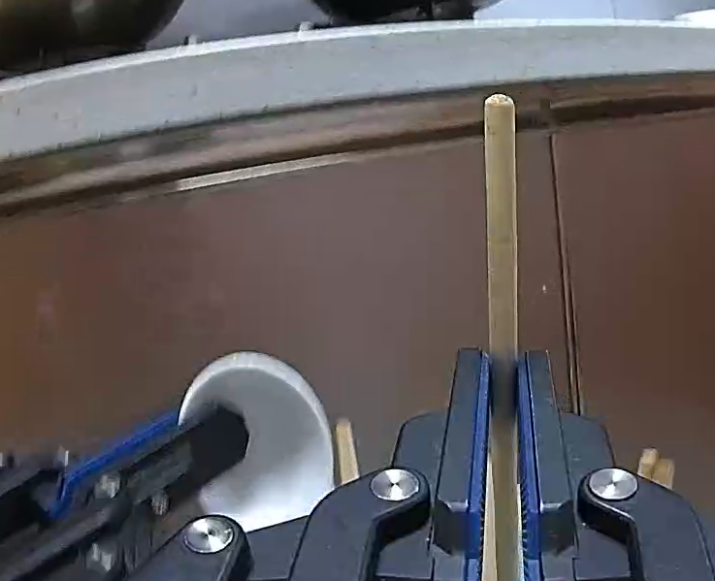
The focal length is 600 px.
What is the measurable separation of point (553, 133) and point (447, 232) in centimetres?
11.5

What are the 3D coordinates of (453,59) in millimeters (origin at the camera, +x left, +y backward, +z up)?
(-62, -384, 157)

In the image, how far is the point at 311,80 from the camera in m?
0.363

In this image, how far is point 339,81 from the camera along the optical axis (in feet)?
1.206

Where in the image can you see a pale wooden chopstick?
[501, 233]

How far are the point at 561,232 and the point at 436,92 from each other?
152 mm

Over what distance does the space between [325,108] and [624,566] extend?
1.144ft

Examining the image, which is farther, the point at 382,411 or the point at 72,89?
the point at 382,411

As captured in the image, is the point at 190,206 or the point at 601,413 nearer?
the point at 190,206

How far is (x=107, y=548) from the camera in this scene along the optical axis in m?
0.104

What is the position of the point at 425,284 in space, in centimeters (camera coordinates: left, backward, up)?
(-4.8, -42.5, 0.4)

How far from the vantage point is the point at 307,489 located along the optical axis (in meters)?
0.168

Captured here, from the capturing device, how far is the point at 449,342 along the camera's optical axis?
44.2 cm

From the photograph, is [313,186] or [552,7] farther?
[552,7]

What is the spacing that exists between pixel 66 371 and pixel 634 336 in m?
0.465

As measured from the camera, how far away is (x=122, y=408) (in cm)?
38.3

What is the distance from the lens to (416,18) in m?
0.649

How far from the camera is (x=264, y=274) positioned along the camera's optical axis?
39.1cm
